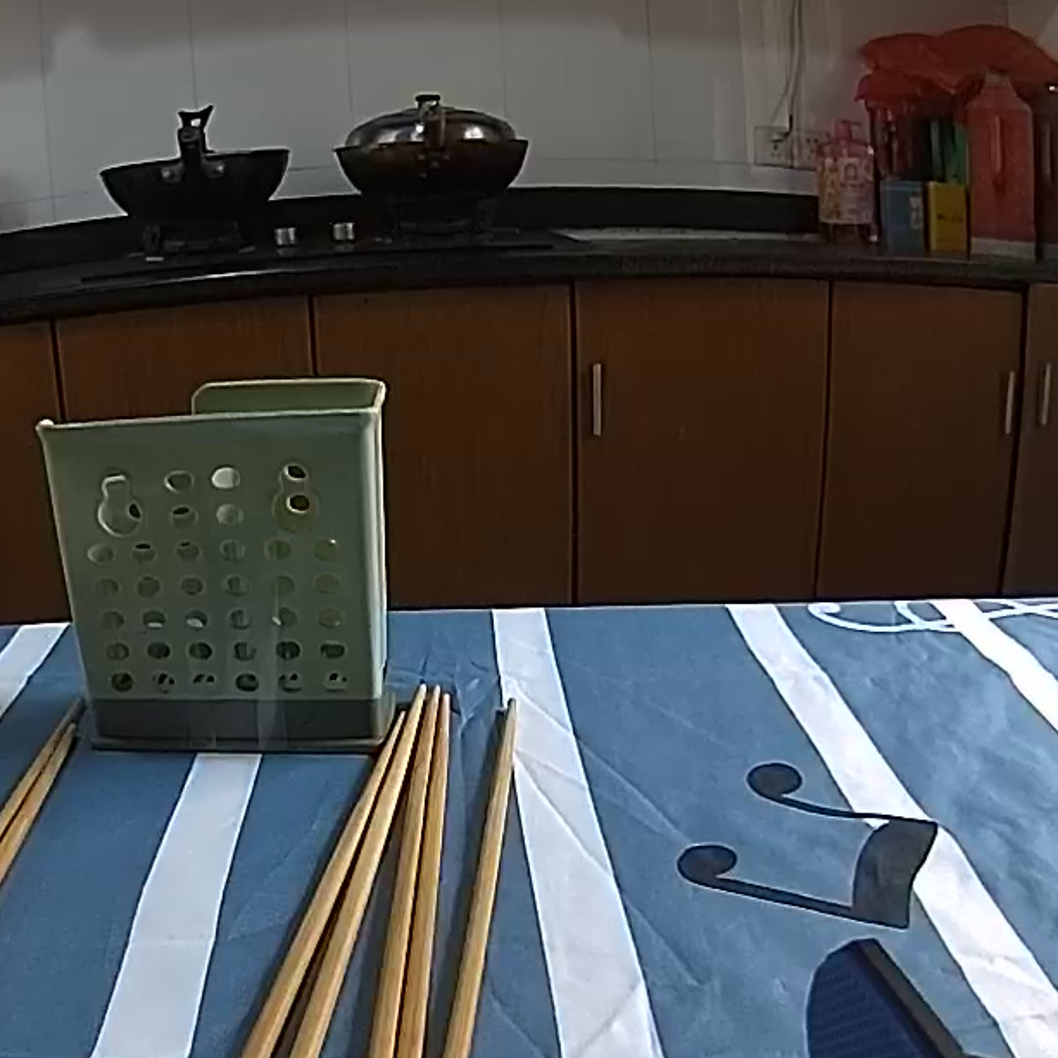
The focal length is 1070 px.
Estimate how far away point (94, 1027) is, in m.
0.289
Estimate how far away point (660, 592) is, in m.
1.635
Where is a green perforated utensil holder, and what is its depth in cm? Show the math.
Position in the image: (213, 534)
Edge pixels: (64, 569), (383, 562)
Size in pixels = √((383 − 64)² + (569 − 562)²) = 319 px
Actual size ≈ 12.8 cm
Distance from the camera = focal length × actual size / size in pixels = 1070 × 12.8 / 319 = 42.9 cm
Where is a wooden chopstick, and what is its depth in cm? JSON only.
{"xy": [394, 743], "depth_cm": 43.3}
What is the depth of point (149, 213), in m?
1.589
